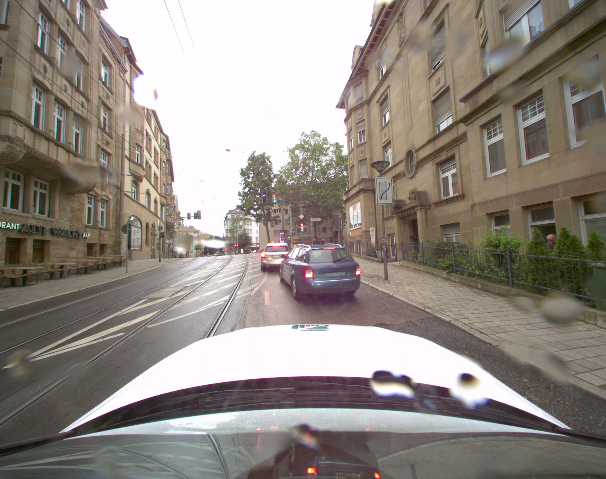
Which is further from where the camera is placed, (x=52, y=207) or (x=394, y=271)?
(x=52, y=207)

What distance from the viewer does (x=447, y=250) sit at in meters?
9.04

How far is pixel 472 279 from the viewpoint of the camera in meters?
6.64

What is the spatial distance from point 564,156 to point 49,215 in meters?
21.2

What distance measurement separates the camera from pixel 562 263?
15.2 feet

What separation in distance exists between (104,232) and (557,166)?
23710 mm

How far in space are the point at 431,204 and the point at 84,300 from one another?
14700 millimetres

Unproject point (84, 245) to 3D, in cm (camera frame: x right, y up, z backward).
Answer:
(-1398, -44, -1423)

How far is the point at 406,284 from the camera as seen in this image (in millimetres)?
7271

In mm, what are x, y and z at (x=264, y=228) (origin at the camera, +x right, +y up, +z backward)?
(-12589, 2845, -65971)

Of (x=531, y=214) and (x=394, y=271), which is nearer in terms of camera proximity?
(x=531, y=214)

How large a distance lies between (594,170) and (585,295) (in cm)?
349

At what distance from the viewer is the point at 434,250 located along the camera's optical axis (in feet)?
30.5

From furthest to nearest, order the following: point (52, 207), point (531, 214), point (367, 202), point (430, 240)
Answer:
point (367, 202) > point (52, 207) > point (430, 240) > point (531, 214)

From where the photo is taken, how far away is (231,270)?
12.6m

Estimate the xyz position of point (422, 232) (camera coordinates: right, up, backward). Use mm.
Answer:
(6106, 301, -11979)

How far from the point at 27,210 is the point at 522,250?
1895cm

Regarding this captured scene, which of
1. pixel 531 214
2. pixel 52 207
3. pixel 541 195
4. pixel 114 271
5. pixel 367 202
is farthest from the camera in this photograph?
pixel 367 202

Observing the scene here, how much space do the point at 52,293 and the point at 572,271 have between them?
14.9 meters

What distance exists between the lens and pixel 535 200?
6.52 metres

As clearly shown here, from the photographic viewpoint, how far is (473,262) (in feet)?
22.7

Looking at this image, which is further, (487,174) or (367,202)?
(367,202)

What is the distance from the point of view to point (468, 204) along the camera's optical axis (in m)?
9.90
